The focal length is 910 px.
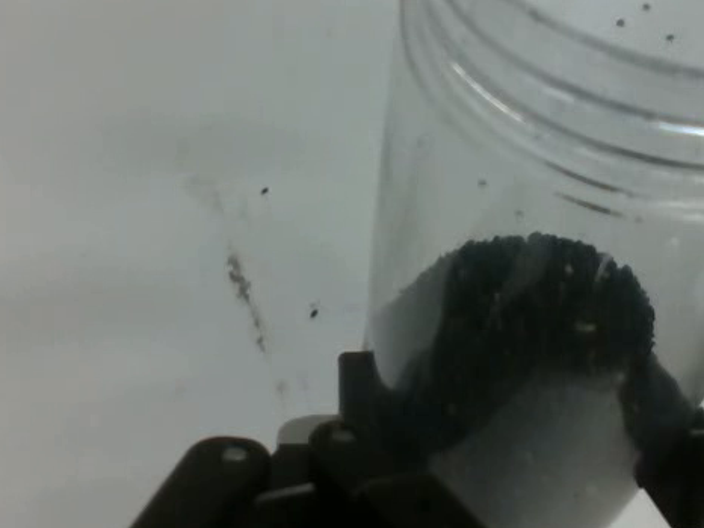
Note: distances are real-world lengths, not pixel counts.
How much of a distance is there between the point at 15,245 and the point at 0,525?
0.10m

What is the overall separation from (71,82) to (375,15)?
0.13 metres

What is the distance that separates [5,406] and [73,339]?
2.8cm

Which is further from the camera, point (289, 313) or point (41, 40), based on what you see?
point (41, 40)

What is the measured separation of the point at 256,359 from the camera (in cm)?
29.2

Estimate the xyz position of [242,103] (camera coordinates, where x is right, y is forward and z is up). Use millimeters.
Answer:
(-43, 358, 63)

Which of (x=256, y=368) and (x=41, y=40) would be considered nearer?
(x=256, y=368)

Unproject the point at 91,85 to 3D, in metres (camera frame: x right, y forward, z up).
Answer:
(-0.104, 0.362, 0.071)

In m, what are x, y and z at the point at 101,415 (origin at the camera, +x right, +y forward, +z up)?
(-0.076, 0.280, -0.046)

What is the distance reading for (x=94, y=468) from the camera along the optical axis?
0.886 ft

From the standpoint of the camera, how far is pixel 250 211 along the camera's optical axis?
32.8 cm

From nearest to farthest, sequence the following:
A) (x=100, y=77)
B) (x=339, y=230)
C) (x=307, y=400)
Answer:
(x=307, y=400) → (x=339, y=230) → (x=100, y=77)

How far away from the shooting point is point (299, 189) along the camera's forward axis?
0.33 m

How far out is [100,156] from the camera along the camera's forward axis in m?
0.34

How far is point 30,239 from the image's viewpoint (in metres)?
0.32

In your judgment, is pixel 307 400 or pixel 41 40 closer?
pixel 307 400

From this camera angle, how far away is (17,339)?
0.29 metres

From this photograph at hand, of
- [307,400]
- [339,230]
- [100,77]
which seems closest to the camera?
[307,400]

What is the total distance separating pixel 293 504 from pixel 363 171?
0.21 m

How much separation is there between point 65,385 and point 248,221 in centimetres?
8.4

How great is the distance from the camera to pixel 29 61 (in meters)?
0.37

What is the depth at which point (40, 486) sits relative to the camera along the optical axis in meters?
0.27

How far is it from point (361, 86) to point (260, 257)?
92 mm
